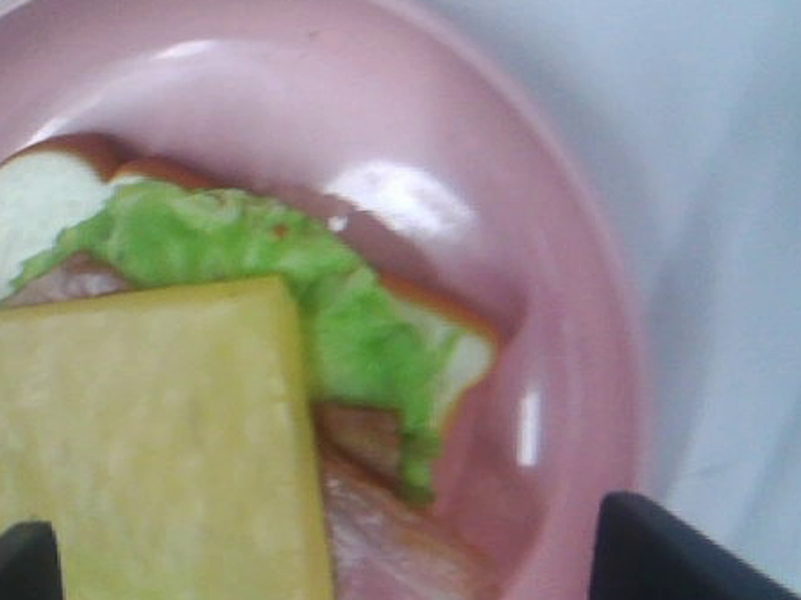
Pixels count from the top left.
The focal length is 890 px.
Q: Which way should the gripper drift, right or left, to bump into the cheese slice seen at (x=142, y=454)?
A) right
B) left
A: B) left
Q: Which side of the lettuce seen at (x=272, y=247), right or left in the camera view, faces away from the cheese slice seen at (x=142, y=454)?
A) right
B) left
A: A) right
